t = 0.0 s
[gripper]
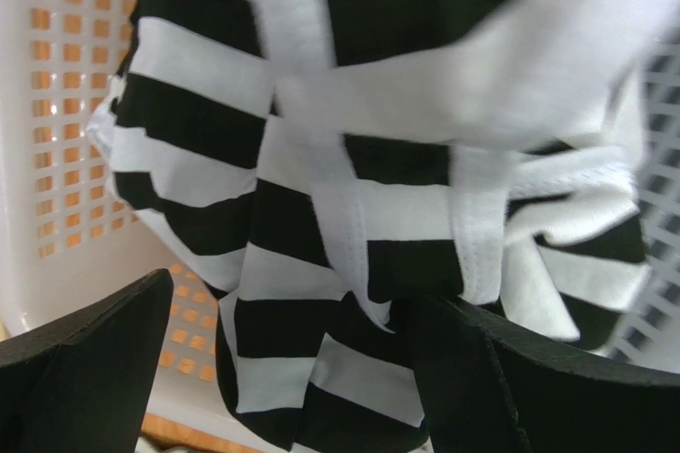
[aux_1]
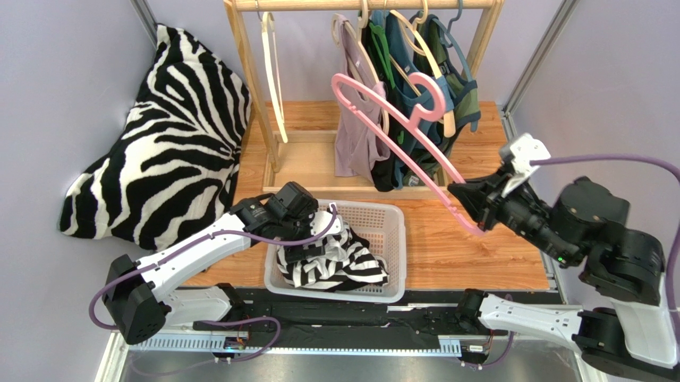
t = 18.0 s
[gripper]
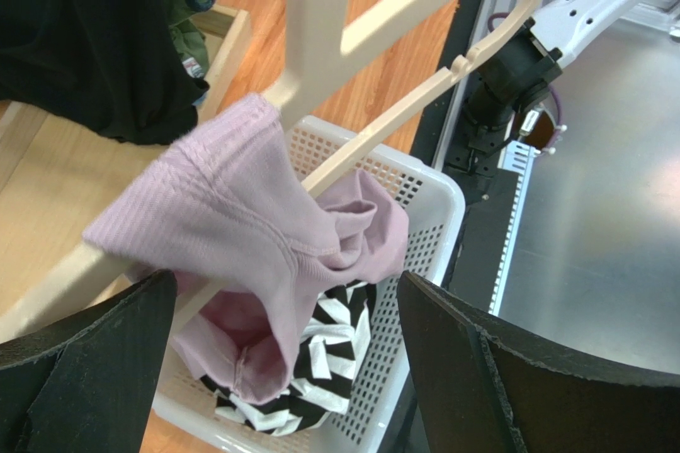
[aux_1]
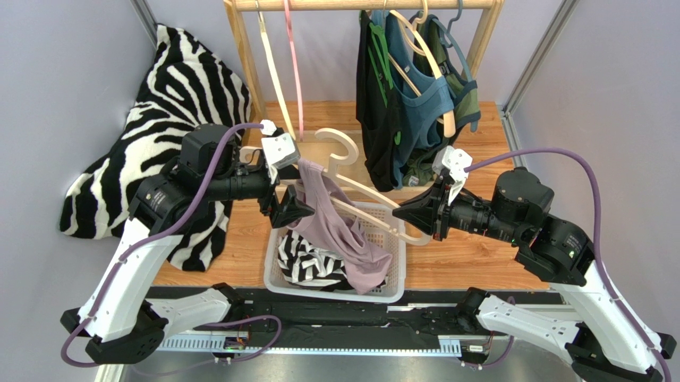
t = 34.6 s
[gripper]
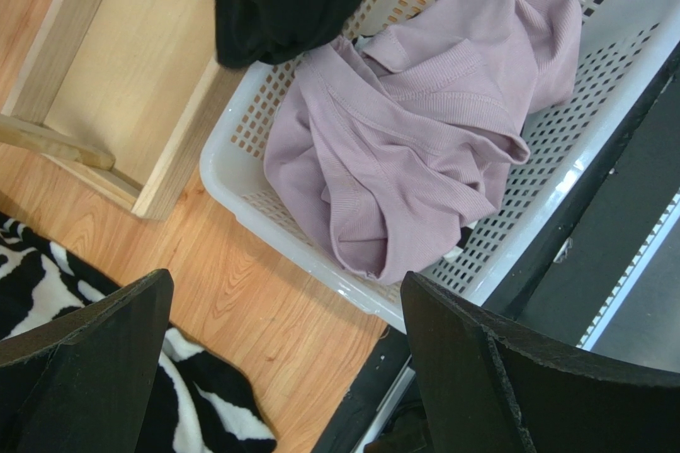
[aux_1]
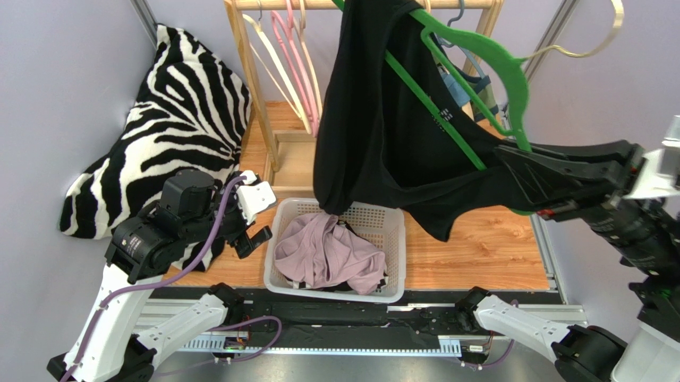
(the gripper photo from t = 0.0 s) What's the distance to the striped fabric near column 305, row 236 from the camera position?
11.9 cm
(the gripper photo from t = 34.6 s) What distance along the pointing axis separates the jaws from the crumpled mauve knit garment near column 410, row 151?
16.7 cm
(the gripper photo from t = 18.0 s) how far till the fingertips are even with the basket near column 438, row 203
24.3 cm
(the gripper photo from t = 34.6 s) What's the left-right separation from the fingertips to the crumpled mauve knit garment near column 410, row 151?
Right: 9.3 cm
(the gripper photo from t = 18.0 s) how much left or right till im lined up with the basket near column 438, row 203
Right: 17.0 cm
